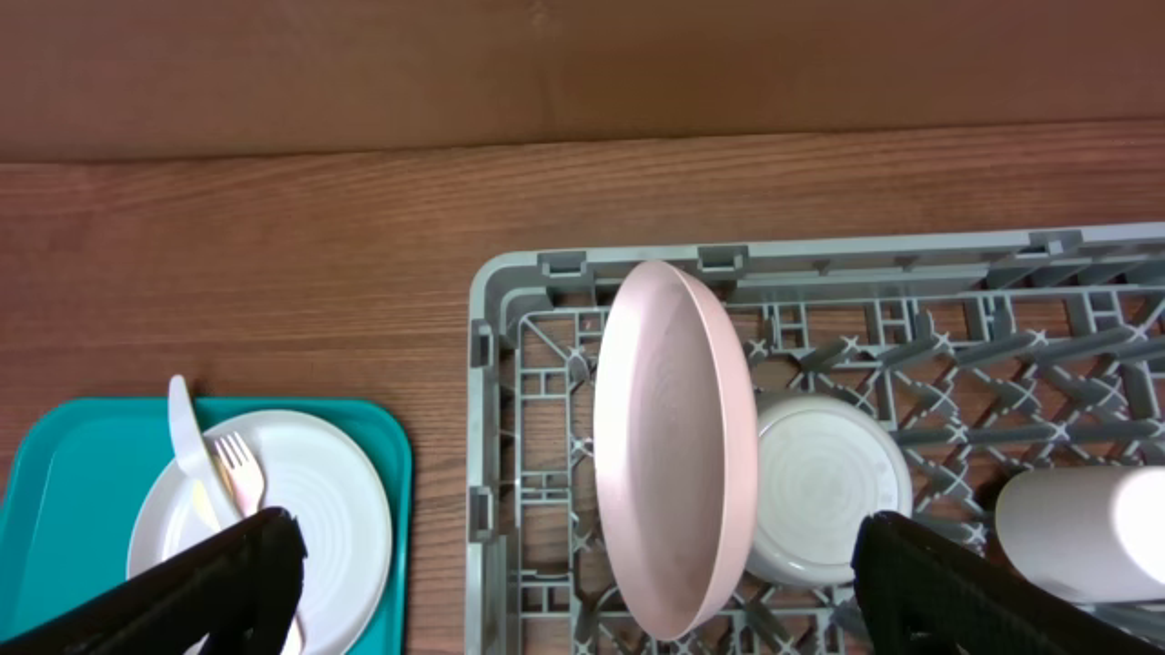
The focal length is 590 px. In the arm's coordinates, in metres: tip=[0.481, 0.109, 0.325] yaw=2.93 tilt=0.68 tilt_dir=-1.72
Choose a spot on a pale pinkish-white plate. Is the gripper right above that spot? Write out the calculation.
Pale pinkish-white plate: pixel (672, 453)
Where the gripper would land: (603, 495)
Error right in the image ≈ 0.040 m
Error up in the image ≈ 0.024 m
Image right, in the arm's axes = (cos(yaw), sin(yaw)) = (cos(2.93), sin(2.93)) = (-0.978, 0.210)
Image up, in the arm's axes = (-sin(yaw), cos(yaw)) = (-0.210, -0.978)
Move = error right × image right + error up × image up = 0.040 × (-0.978, 0.210) + 0.024 × (-0.210, -0.978) = (-0.044, -0.015) m
Target = tip + move = (0.481, 0.109) + (-0.044, -0.015) = (0.437, 0.094) m
Distance to move = √((-0.044)² + (-0.015)²) = 0.046 m
Lined up (within 0.02 m)? 0.046 ≥ 0.02, so no
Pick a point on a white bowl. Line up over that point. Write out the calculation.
White bowl: pixel (829, 490)
Where the gripper would land: (603, 495)
Error right in the image ≈ 0.121 m
Error up in the image ≈ 0.004 m
Image right, in the arm's axes = (cos(yaw), sin(yaw)) = (cos(2.93), sin(2.93)) = (-0.978, 0.210)
Image up, in the arm's axes = (-sin(yaw), cos(yaw)) = (-0.210, -0.978)
Move = error right × image right + error up × image up = 0.121 × (-0.978, 0.210) + 0.004 × (-0.210, -0.978) = (-0.119, 0.021) m
Target = tip + move = (0.481, 0.109) + (-0.119, 0.021) = (0.362, 0.130) m
Distance to move = √((-0.119)² + 0.021²) = 0.121 m
Lined up to begin with (within 0.02 m)? 0.121 ≥ 0.02, so no
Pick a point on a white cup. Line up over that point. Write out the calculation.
White cup: pixel (1094, 534)
Where the gripper would land: (603, 495)
Error right in the image ≈ 0.244 m
Error up in the image ≈ -0.015 m
Image right, in the arm's axes = (cos(yaw), sin(yaw)) = (cos(2.93), sin(2.93)) = (-0.978, 0.210)
Image up, in the arm's axes = (-sin(yaw), cos(yaw)) = (-0.210, -0.978)
Move = error right × image right + error up × image up = 0.244 × (-0.978, 0.210) + (-0.015) × (-0.210, -0.978) = (-0.235, 0.066) m
Target = tip + move = (0.481, 0.109) + (-0.235, 0.066) = (0.246, 0.175) m
Distance to move = √((-0.235)² + 0.066²) = 0.244 m
Lined up to begin with (within 0.02 m)? 0.244 ≥ 0.02, so no
